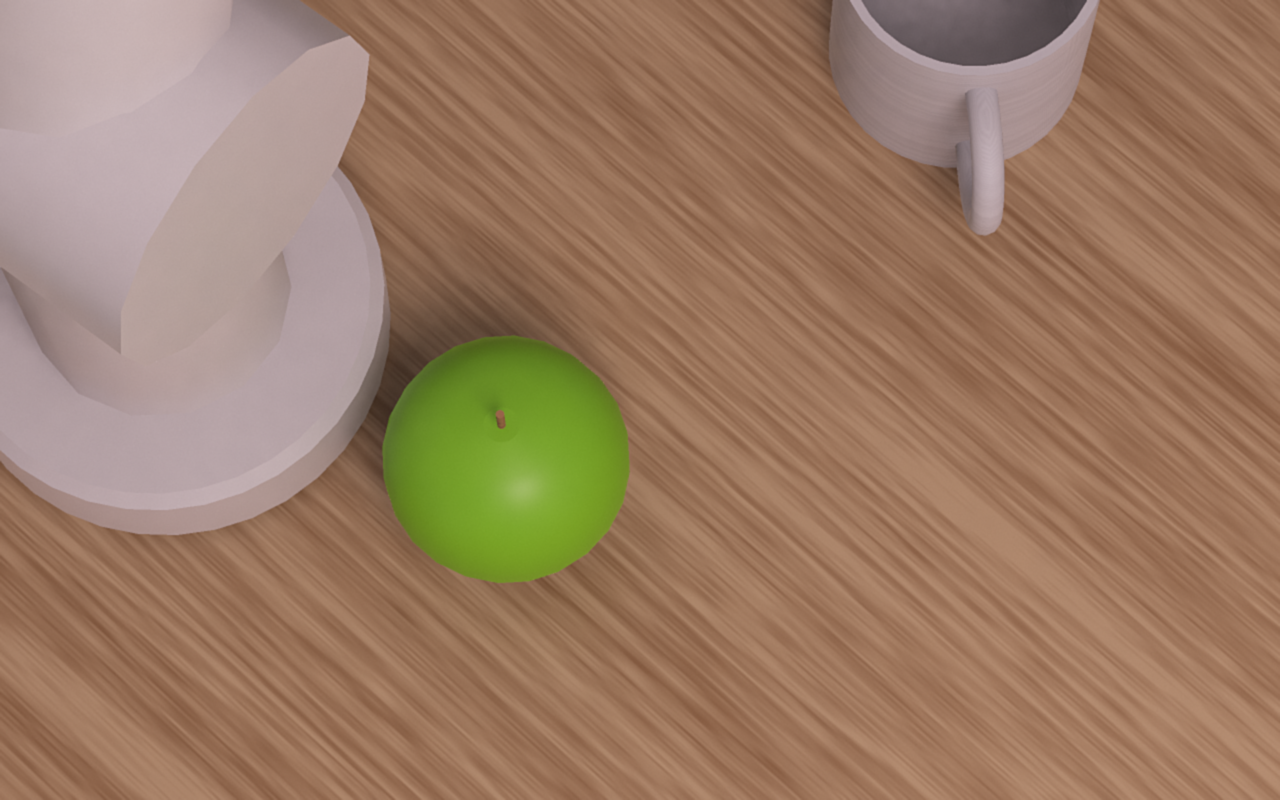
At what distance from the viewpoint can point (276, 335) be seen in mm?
1157

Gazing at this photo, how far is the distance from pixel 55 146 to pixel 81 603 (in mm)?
249

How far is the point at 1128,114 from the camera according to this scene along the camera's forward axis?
1.221 m

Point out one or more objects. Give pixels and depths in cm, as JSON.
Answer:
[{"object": "mug", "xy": [959, 98], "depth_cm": 116.2}]

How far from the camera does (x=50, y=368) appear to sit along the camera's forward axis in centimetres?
116.1

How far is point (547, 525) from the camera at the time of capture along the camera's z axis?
44.18 inches

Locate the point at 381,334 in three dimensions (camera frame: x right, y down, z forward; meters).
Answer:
(-0.079, -0.020, 1.173)

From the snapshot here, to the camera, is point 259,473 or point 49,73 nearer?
point 49,73

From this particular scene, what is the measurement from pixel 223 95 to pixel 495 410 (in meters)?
0.192

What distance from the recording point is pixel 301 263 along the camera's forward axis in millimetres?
1171

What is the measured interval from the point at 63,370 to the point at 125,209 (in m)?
0.199

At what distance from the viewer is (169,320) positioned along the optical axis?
1.006m

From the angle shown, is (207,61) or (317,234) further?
(317,234)

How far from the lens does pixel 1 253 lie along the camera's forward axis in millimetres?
991

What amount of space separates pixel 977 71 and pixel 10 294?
301mm

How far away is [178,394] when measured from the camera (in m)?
1.139

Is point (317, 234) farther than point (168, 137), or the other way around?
point (317, 234)

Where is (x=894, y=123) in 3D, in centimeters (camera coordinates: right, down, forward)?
(8.0, -8.6, 119.7)
